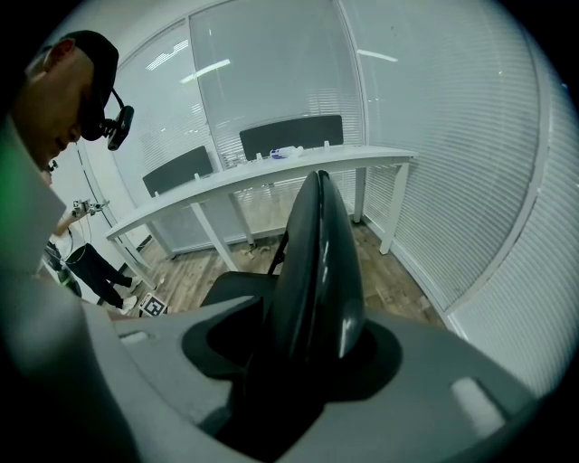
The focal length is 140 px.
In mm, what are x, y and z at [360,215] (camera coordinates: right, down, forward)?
(731, -179, 1350)

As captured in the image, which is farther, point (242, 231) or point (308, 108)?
point (242, 231)

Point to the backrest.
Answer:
(317, 263)

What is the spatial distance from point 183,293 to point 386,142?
80.60 inches

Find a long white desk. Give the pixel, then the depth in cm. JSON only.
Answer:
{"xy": [272, 170], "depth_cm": 52.8}

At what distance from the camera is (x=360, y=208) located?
1.31 m

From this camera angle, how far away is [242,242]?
1427mm

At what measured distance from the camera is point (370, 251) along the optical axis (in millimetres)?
1012

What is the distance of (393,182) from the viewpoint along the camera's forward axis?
2.700 ft

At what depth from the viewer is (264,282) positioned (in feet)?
1.68

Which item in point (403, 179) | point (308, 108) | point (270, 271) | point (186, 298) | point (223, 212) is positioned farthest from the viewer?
point (223, 212)

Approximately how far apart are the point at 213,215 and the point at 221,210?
0.12m

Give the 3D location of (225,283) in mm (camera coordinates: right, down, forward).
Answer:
(-280, 217, 525)

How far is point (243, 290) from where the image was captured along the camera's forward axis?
1.613ft

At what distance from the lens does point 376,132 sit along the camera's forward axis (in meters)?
0.80

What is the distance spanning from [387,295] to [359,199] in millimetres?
916

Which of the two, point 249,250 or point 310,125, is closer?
point 310,125

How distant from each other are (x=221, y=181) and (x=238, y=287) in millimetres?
455

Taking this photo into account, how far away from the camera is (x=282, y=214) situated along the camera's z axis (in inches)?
53.19
